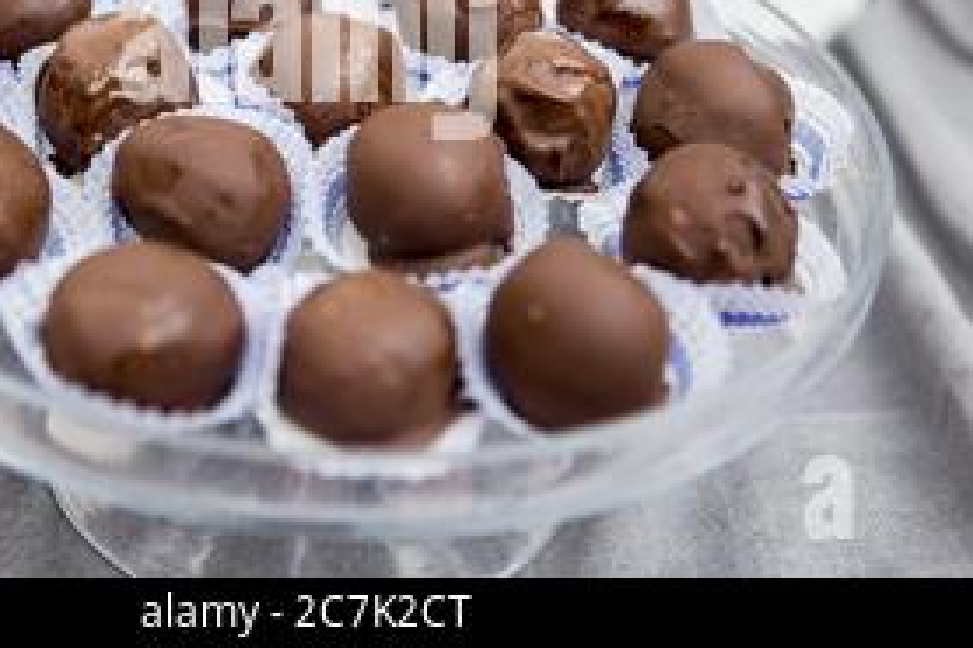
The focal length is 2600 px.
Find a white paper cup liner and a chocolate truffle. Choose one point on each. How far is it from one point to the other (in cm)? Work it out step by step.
White paper cup liner: at (127, 415), depth ≈ 51.0 cm
Chocolate truffle: at (145, 327), depth ≈ 51.4 cm
Gap in the image plane ≈ 1.7 cm
Depth gap = 51.4 − 51.0 = 0.4 cm
Total distance = √(gap in the image plane² + depth gap²) = √(1.7² + 0.4²) = 1.7 cm
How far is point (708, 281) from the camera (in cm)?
54.8
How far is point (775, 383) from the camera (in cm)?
52.3
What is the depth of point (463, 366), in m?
0.533
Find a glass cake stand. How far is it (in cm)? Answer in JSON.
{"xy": [239, 464], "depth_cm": 50.4}
